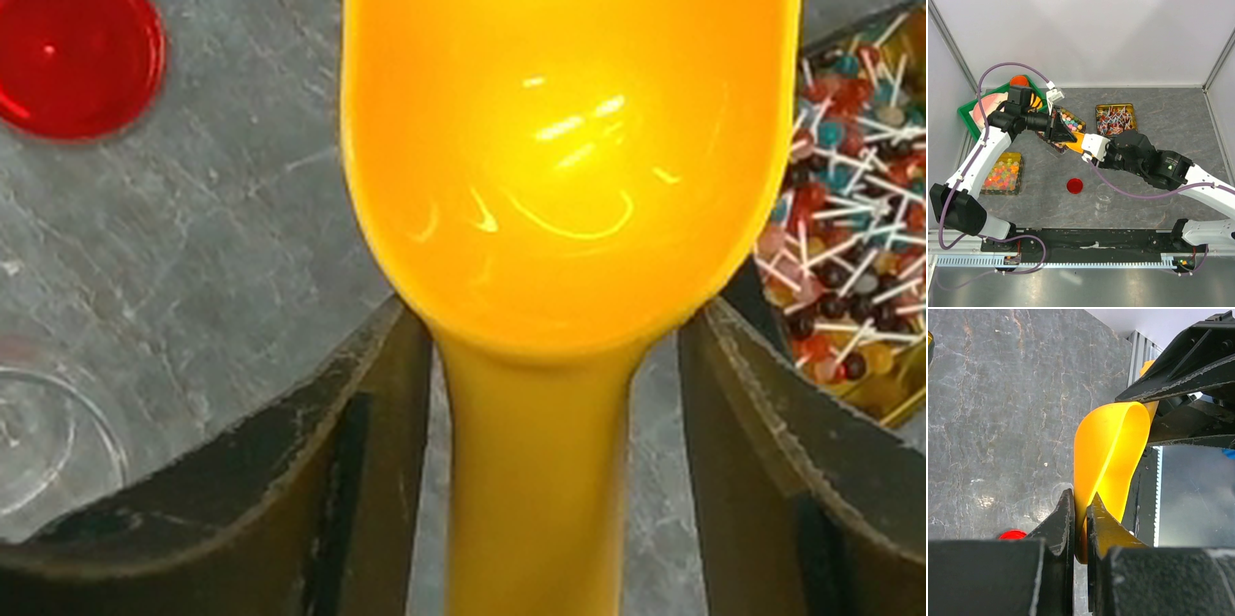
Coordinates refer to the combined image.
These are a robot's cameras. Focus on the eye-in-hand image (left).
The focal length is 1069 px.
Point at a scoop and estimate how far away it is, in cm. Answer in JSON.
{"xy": [572, 59], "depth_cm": 14.0}
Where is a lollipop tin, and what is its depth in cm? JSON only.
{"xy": [899, 216], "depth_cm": 53.4}
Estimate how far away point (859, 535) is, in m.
0.07
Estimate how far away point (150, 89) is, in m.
0.38
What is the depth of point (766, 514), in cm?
8.3
